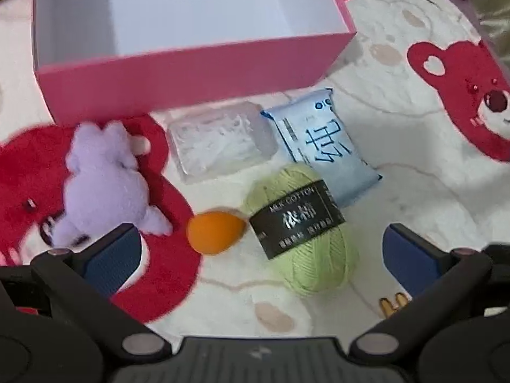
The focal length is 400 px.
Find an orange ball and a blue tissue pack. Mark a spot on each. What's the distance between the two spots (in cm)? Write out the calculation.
Orange ball: at (214, 231), depth ≈ 34.3 cm
Blue tissue pack: at (321, 144), depth ≈ 41.2 cm
Difference in the image plane ≈ 12.8 cm
Depth difference = 41.2 - 34.3 = 6.9 cm
Distance = √(difference in the image plane² + depth difference²) = √(12.8² + 6.9²) = 14.5 cm
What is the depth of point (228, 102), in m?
0.425
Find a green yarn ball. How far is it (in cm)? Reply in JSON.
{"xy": [302, 227], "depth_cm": 32.2}
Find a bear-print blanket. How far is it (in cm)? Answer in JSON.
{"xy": [440, 104], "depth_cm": 49.5}
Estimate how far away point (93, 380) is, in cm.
5.1
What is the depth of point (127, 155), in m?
0.350
